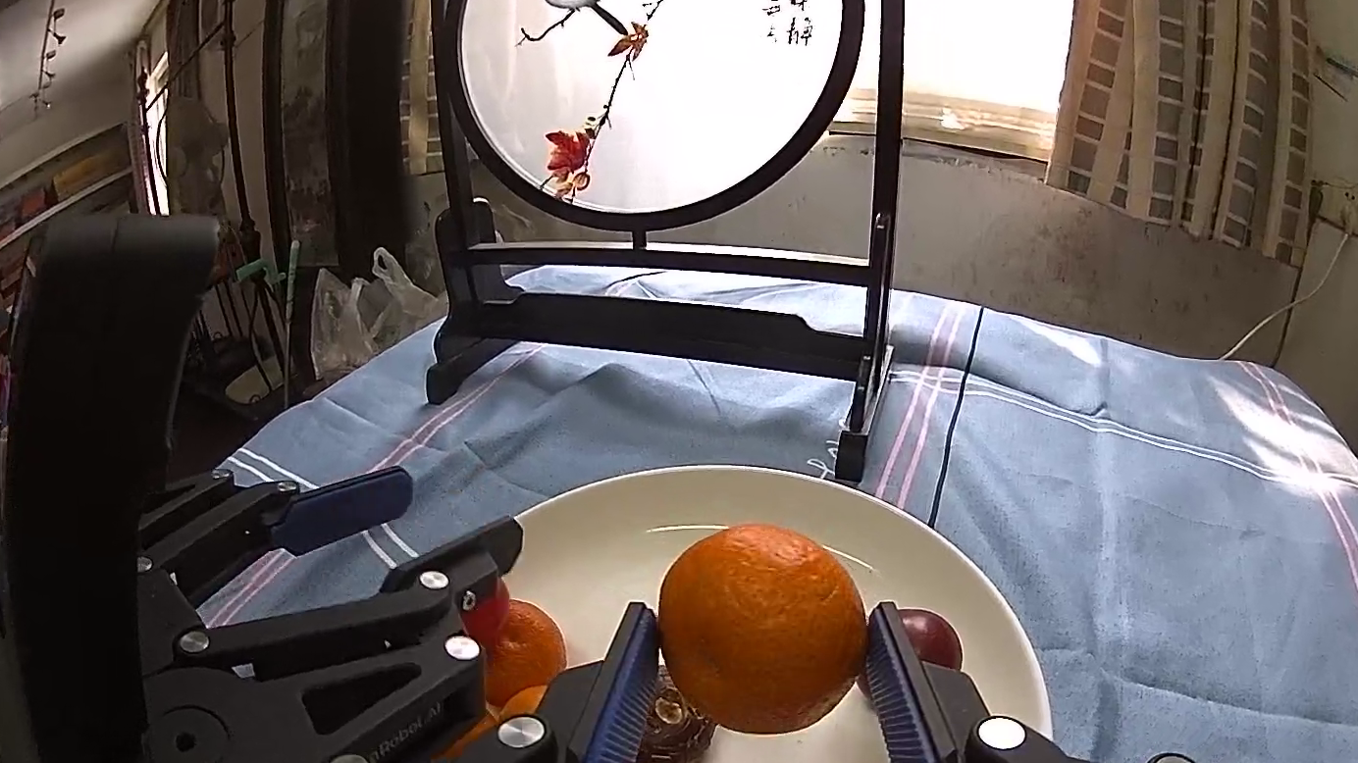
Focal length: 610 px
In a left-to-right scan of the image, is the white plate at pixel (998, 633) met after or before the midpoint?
after
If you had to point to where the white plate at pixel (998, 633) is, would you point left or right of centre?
right
